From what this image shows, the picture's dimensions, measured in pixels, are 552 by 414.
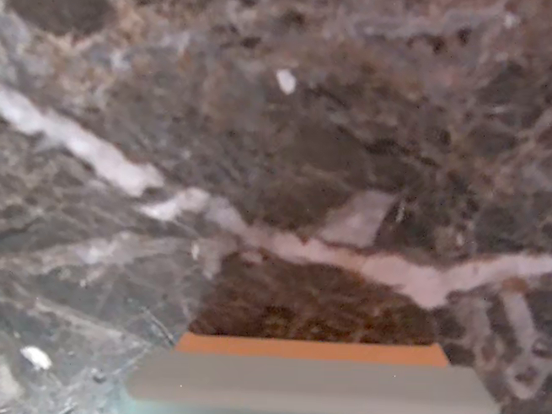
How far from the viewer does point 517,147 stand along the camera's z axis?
0.323ft

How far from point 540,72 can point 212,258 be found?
62mm

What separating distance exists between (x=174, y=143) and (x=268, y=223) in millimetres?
20

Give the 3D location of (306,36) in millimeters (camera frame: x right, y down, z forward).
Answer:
(5, -24, 99)

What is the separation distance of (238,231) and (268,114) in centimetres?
1.9

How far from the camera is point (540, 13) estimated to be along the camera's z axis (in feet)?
0.315

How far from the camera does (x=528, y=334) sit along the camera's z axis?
0.102m

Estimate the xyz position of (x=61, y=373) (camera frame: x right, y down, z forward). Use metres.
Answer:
(-0.042, 0.031, 0.109)

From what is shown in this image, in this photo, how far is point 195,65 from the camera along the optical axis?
10.0 centimetres

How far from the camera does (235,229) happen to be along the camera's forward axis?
103 millimetres

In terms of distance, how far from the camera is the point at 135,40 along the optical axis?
3.95 inches

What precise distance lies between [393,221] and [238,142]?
30 mm

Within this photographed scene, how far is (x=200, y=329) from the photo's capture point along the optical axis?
10.6 cm

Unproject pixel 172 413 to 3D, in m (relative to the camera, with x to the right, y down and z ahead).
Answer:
(-0.014, 0.026, 0.073)

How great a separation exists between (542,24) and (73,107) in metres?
0.077

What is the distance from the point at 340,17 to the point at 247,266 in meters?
0.041

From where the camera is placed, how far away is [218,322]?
105mm

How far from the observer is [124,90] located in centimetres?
10.1
